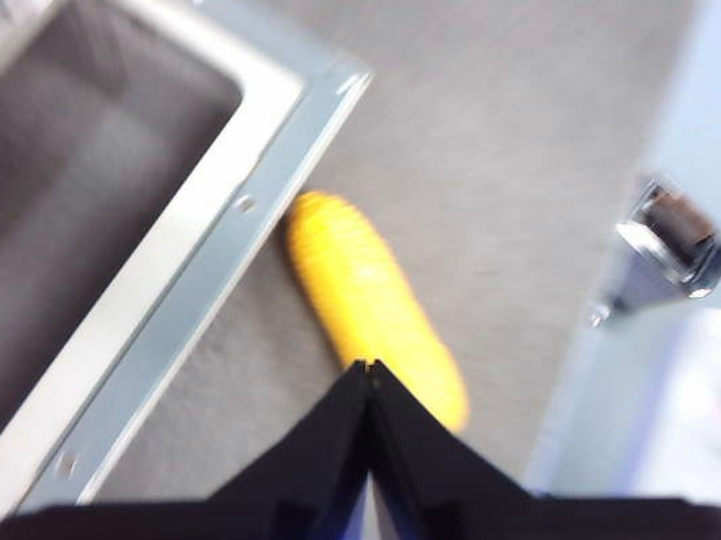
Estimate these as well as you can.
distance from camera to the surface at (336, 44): 13.7 inches
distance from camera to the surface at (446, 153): 13.9 inches
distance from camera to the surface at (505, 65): 14.7 inches
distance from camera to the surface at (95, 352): 9.5 inches
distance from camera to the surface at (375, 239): 11.9 inches
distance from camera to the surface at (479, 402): 13.0 inches
